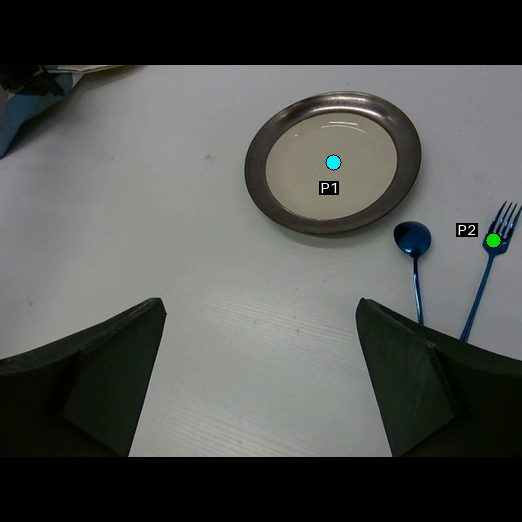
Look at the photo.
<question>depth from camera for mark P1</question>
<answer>~44.1 cm</answer>
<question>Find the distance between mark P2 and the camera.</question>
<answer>~34.8 cm</answer>
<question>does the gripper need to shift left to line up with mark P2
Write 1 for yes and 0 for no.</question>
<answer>0</answer>
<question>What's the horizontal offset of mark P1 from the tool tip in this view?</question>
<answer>right by 10.2 cm</answer>
